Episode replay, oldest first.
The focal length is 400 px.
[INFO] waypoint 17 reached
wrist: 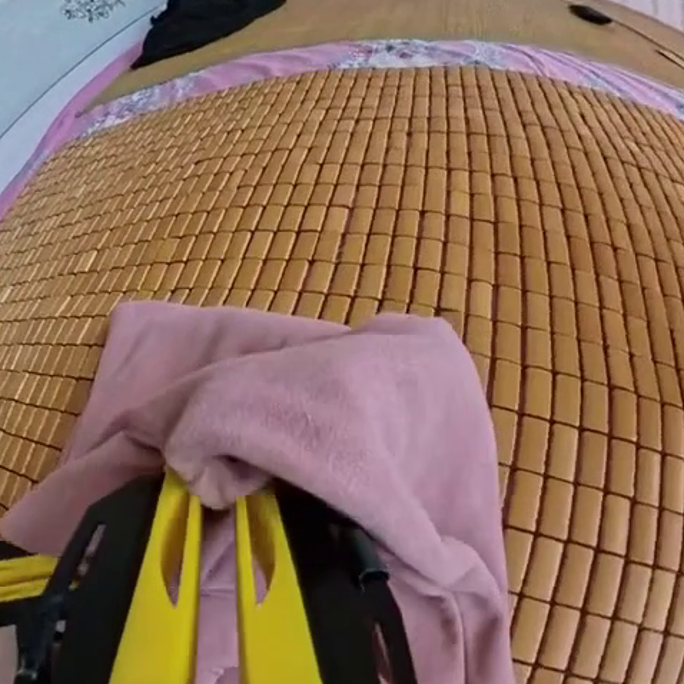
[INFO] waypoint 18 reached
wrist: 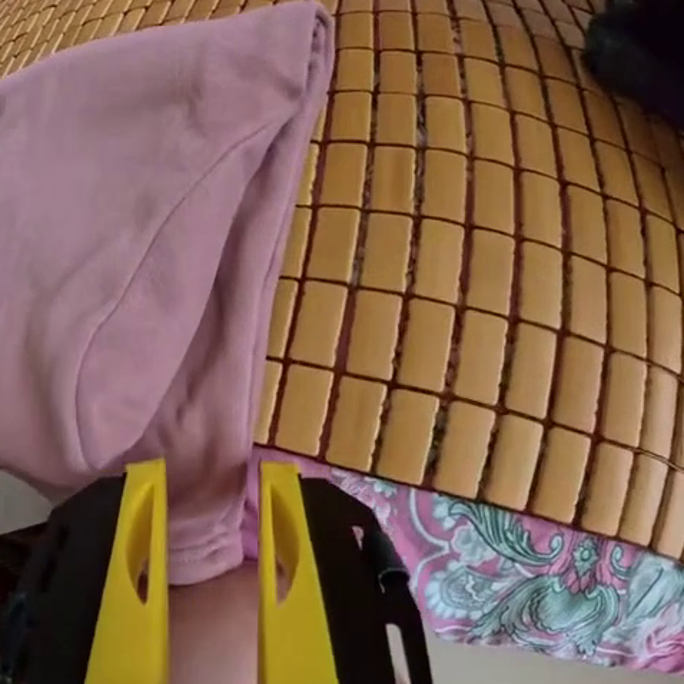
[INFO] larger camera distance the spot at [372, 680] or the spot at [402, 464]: spot at [402, 464]
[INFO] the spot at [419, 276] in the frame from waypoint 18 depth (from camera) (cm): 19.9
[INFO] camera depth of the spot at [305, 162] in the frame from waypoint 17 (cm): 51.7
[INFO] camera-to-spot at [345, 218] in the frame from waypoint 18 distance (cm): 21.0
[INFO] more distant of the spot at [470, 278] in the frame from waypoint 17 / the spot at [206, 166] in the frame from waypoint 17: spot at [206, 166] in the frame from waypoint 17
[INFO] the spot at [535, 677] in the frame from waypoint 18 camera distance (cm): 60.3
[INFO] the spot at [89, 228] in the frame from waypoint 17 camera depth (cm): 55.3
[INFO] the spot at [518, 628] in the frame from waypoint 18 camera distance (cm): 17.8
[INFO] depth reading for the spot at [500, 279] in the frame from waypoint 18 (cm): 19.6
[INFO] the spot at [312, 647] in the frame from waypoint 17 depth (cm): 5.7
